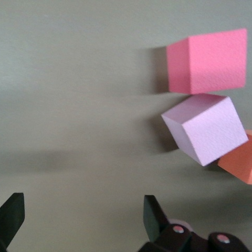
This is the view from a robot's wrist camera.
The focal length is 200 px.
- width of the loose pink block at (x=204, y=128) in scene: 8 cm
